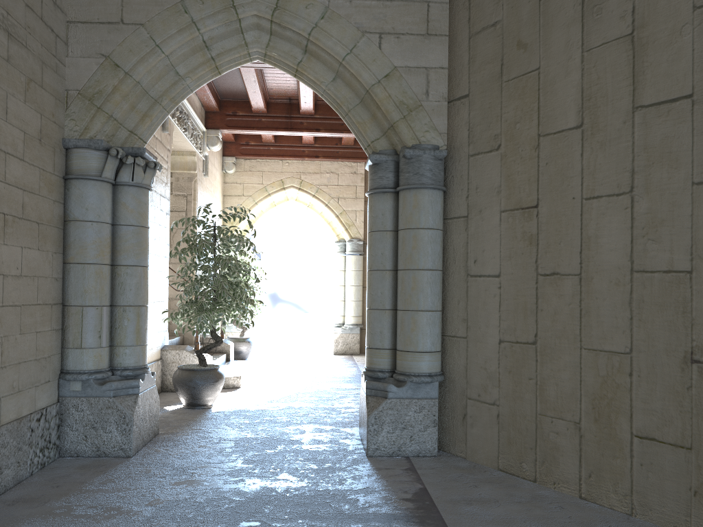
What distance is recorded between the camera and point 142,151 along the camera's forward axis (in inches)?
137

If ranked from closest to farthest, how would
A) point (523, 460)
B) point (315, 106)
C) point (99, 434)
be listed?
point (523, 460), point (99, 434), point (315, 106)

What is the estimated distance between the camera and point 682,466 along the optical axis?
2359mm

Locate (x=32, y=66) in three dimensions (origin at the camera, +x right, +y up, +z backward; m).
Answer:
(-1.55, 1.09, -2.95)

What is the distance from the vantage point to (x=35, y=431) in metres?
3.00

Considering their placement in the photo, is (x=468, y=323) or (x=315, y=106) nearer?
(x=468, y=323)

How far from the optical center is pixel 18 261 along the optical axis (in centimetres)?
284

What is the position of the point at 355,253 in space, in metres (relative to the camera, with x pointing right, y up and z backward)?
(0.07, 0.58, -9.22)

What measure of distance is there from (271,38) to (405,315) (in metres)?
1.80

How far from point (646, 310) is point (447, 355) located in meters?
1.26

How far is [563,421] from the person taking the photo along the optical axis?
9.30ft

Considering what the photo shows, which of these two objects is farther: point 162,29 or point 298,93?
point 298,93

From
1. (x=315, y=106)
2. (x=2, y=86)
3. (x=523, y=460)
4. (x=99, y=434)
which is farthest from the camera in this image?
(x=315, y=106)

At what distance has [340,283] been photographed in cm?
938

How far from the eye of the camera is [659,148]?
2.46m

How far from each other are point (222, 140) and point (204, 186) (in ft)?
5.29

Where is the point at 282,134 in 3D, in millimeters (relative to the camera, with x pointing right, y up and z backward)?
(-873, 1997, -7697)

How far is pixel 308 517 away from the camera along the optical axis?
2.46 metres

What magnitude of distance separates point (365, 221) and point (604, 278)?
22.9ft

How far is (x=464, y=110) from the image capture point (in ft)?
11.3

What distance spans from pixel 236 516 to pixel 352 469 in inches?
32.8

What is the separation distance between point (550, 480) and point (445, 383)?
85 cm

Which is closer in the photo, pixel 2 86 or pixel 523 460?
pixel 2 86
